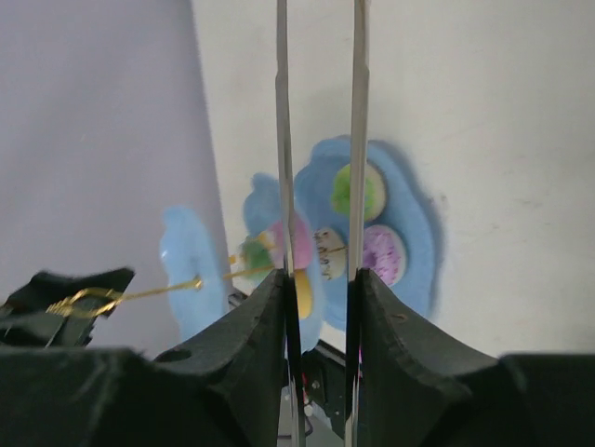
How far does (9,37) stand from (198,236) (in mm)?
589

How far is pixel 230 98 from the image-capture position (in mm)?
767

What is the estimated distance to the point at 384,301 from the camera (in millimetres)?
104

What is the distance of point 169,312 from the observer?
2.948ft

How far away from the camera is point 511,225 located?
0.32 meters

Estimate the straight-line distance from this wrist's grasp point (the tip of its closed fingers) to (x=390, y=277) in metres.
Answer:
0.28

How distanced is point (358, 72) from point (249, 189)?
0.38m

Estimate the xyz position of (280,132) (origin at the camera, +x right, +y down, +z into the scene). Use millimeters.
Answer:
(-24, -130, 580)

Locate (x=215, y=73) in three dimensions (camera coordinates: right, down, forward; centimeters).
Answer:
(-16.0, -29.5, 80.4)

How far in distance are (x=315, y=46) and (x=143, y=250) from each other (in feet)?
1.86

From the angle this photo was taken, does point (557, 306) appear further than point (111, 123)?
No

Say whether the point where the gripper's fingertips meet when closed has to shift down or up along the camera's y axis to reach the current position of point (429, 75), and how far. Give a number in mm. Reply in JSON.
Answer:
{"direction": "up", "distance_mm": 155}

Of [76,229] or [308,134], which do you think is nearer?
[308,134]

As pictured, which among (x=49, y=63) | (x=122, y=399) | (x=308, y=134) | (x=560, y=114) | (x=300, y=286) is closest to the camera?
(x=122, y=399)

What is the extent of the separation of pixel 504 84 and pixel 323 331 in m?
0.43

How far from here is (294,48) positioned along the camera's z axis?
54.1cm

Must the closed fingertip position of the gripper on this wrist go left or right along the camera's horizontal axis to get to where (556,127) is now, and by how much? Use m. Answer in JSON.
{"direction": "right", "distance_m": 0.175}

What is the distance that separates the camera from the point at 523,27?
28.1 cm

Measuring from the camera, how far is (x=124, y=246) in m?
0.84

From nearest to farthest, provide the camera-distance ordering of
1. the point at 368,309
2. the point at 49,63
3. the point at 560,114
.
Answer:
the point at 368,309 → the point at 560,114 → the point at 49,63

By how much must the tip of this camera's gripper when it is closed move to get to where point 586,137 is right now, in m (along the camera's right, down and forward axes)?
(0.187, -0.078, 0.109)

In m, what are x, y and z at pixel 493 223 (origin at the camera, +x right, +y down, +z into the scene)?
(0.168, 0.000, 0.331)

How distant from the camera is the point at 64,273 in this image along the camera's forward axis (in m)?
0.79

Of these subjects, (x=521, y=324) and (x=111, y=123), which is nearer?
(x=521, y=324)

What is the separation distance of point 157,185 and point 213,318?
538 millimetres

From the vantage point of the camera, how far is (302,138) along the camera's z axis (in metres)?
0.57

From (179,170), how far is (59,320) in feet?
1.63
